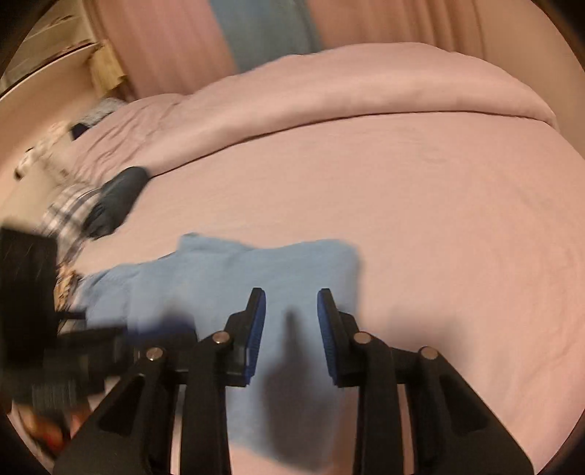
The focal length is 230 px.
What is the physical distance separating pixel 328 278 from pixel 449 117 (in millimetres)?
437

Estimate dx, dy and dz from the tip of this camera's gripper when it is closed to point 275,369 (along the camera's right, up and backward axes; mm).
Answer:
(-17, -76, -38)

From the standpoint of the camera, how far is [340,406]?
0.450 ft

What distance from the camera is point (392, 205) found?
26.2 centimetres

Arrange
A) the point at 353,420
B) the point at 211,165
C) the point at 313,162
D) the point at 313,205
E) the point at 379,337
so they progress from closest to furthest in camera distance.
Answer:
the point at 353,420
the point at 379,337
the point at 313,205
the point at 313,162
the point at 211,165

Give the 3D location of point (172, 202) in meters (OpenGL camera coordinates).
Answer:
(-0.265, 0.077, -0.440)

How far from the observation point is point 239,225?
321 millimetres

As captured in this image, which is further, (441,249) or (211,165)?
(211,165)

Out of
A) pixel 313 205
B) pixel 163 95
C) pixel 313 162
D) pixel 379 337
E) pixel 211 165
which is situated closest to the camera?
pixel 379 337

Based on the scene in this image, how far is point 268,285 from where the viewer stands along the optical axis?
22.2cm

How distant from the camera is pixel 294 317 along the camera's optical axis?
195 mm

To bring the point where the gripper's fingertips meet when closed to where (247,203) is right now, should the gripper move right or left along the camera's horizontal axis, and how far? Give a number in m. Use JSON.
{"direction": "left", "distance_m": 0.073}

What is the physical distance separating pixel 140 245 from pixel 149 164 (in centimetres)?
31.4

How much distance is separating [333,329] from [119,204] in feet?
2.11

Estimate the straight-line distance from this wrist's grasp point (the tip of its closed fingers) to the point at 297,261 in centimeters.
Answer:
10.3

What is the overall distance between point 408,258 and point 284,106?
38.3 centimetres

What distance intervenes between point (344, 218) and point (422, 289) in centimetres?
12.8

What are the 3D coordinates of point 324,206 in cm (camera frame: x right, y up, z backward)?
(4.1, 4.2, -29.6)

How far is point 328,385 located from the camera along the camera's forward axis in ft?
0.49

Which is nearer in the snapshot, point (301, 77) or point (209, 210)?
point (209, 210)

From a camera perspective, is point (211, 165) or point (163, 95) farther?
point (163, 95)

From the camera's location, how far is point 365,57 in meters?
0.54

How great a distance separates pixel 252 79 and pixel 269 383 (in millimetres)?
997

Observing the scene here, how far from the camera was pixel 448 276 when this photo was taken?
185 mm

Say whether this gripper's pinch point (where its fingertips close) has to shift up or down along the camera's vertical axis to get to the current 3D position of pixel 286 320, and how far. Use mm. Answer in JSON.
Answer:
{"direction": "down", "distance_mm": 39}

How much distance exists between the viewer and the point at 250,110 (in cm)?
44.2

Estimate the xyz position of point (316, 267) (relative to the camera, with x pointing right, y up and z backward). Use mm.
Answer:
(23, -29, -221)
